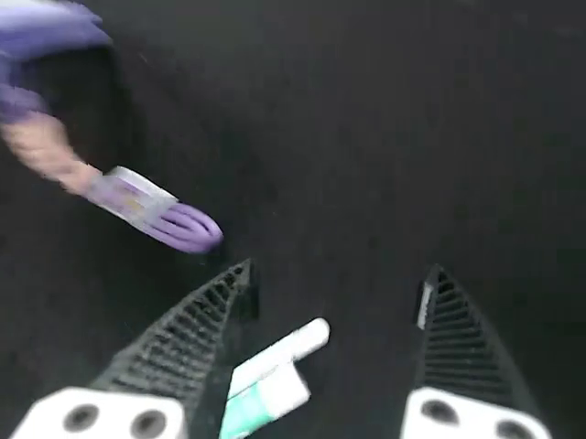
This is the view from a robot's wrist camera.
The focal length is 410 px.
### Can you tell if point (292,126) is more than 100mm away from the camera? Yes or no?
yes

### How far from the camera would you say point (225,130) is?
272mm

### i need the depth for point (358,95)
264mm

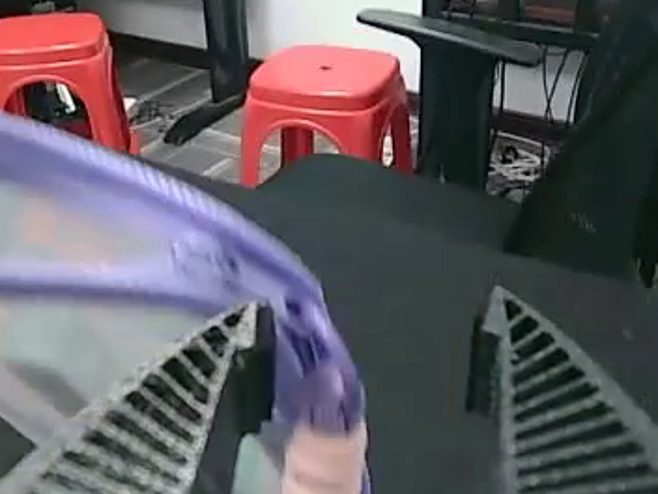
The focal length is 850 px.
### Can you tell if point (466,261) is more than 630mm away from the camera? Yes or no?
no

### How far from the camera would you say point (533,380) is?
104mm

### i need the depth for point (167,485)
93mm

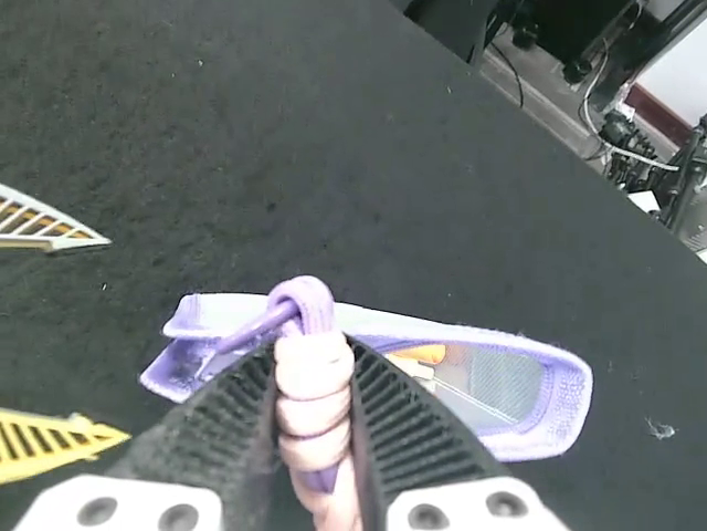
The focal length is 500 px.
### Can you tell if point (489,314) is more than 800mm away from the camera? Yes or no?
no

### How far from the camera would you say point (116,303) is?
311mm

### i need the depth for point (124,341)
305mm

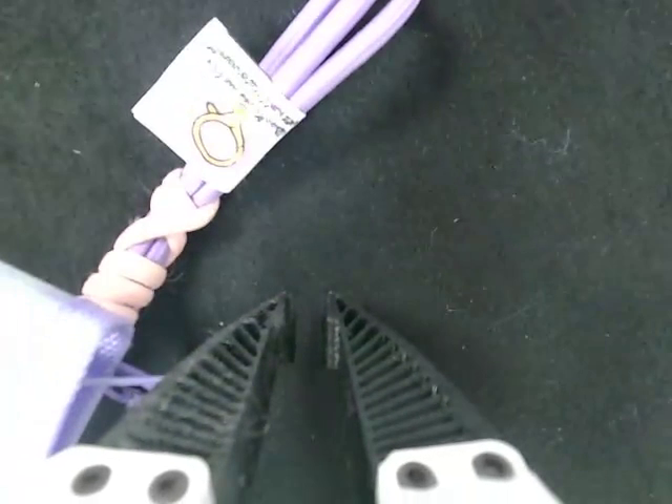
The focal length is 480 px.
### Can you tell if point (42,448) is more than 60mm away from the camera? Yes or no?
yes

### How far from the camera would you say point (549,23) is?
150mm

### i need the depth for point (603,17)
153mm

